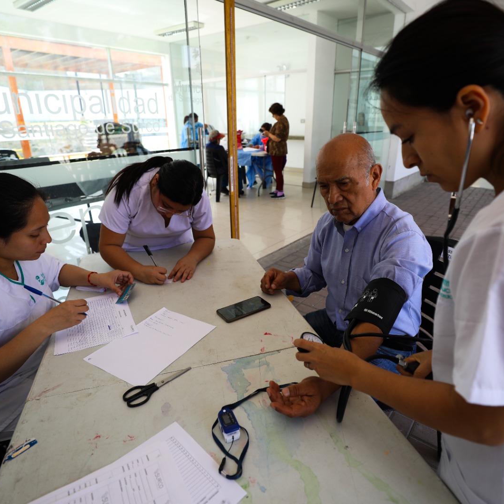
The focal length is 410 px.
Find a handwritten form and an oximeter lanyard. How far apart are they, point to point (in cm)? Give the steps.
Handwritten form: at (150, 347), depth ≈ 96.4 cm
Oximeter lanyard: at (245, 448), depth ≈ 69.0 cm
Offset in the image plane ≈ 25.3 cm
Depth offset = 96.4 − 69.0 = 27.4 cm
Total distance = √(offset in the image plane² + depth offset²) = √(25.3² + 27.4²) = 37.3 cm
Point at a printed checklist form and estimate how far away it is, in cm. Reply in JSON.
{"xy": [97, 325], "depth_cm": 106.1}
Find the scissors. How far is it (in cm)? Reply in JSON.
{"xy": [146, 390], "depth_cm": 81.9}
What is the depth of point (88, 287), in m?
1.297
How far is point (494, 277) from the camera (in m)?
0.452
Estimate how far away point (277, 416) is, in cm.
75.8
